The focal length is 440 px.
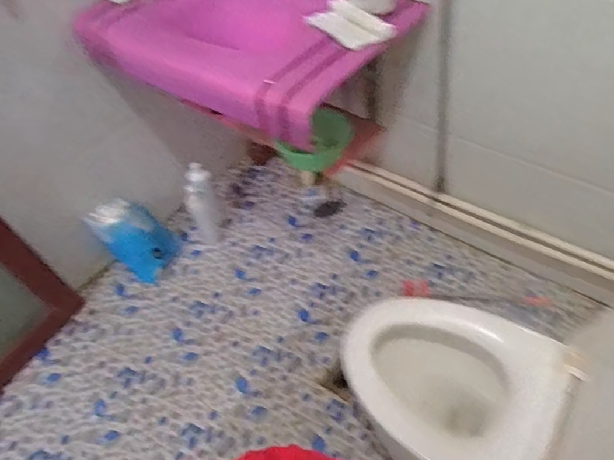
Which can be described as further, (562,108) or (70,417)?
(70,417)

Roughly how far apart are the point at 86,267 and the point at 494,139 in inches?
57.32

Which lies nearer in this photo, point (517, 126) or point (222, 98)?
point (517, 126)

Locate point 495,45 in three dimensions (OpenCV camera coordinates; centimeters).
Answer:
(50.1, -48.6, 115.5)

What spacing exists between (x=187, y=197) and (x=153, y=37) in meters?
0.50

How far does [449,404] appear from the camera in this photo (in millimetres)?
1062

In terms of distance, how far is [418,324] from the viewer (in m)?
0.96

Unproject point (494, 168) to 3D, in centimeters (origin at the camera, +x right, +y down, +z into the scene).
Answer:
(60.3, -19.5, 137.9)

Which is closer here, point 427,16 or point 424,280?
point 427,16

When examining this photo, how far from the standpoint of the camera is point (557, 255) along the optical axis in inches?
55.11

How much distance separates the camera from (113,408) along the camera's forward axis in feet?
4.49

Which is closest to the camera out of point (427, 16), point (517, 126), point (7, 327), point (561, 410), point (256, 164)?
point (561, 410)

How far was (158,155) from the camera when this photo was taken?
1.70 metres

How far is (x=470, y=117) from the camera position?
130.4cm

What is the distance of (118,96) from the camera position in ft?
4.91

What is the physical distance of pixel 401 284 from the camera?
1.55 metres

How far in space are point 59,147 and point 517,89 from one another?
1.41m

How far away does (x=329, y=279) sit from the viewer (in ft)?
5.14

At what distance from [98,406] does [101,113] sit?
92.1 cm

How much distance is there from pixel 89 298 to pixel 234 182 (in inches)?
27.99

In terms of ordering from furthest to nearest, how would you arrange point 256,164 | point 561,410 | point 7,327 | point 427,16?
point 256,164, point 7,327, point 427,16, point 561,410

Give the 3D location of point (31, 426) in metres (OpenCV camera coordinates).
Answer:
(-0.814, 0.590, 1.361)

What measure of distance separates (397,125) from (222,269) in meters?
0.85
